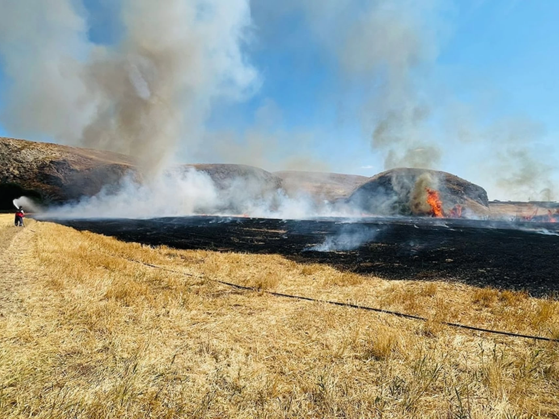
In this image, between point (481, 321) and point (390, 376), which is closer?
point (390, 376)

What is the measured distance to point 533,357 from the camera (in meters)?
5.44

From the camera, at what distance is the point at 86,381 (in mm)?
4086

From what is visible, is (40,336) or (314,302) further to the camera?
(314,302)

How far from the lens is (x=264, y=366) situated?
505 cm

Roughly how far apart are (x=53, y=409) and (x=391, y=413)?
4.68 metres

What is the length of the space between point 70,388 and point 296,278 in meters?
10.2

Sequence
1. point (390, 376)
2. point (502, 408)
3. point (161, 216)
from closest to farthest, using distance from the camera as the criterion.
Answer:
point (502, 408)
point (390, 376)
point (161, 216)

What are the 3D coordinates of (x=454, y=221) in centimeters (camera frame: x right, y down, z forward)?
(4866, 352, 7519)

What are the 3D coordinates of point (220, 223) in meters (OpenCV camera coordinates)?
(-10.85, 2.74, 48.29)

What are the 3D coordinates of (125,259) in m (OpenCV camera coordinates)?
(-8.76, 2.89, 14.75)

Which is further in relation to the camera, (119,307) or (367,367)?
(119,307)

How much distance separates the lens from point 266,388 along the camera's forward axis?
4.37 meters

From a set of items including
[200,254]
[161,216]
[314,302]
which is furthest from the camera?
[161,216]

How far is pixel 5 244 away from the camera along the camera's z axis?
15.1m

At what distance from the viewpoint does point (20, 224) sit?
1077 inches

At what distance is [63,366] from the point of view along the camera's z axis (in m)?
4.50

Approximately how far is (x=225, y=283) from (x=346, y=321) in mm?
5621

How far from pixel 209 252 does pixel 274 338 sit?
537 inches

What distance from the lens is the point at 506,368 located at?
5172 millimetres

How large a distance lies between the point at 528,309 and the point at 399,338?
6290 mm

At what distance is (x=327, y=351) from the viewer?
578 centimetres

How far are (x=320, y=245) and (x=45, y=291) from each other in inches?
797
